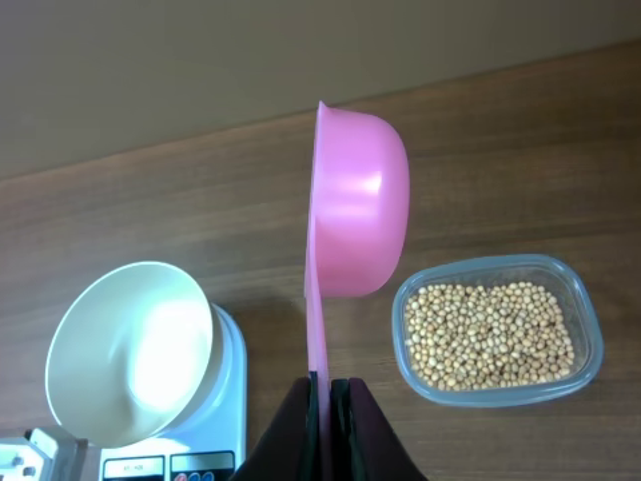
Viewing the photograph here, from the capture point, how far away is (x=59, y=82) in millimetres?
544

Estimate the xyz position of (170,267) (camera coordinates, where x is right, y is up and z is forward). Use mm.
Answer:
(-143, -26, 418)

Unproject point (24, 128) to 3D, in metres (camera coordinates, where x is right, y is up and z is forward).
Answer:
(-0.415, 0.157, 0.611)

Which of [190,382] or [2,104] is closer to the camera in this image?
[190,382]

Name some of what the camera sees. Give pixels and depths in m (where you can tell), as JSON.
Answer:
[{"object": "clear tub", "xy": [586, 336]}, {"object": "beans", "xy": [490, 336], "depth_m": 0.374}, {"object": "scoop", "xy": [362, 201]}]

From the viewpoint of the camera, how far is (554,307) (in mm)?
379

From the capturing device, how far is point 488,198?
482mm

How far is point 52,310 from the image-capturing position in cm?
56.2

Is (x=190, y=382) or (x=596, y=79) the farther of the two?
(x=596, y=79)

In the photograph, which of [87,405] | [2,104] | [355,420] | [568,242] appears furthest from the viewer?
[2,104]

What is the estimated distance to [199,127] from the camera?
0.628m

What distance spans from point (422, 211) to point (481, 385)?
0.209 m

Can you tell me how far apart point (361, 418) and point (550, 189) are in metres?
0.474

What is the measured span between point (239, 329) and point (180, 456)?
13.6cm

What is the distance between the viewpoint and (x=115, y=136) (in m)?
0.637

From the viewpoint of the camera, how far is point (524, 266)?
371mm

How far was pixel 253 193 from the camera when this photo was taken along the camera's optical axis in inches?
22.33

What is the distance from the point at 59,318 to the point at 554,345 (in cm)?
56.6
